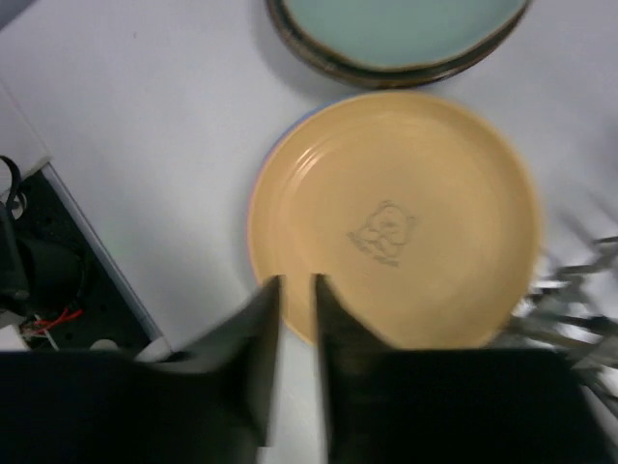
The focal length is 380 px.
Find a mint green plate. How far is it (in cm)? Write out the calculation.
Location: (406, 24)
Endpoints: (286, 44), (499, 44)
Apparent size = 499 - 286 = 213 px
Real size: about 15.6 cm
Distance = focal length * real size / apparent size = 380 * 15.6 / 213 = 27.8 cm
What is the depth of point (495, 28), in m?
0.266
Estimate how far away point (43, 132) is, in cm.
36.4
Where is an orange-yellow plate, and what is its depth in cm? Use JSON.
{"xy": [406, 213], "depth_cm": 29.6}
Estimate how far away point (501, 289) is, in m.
0.262
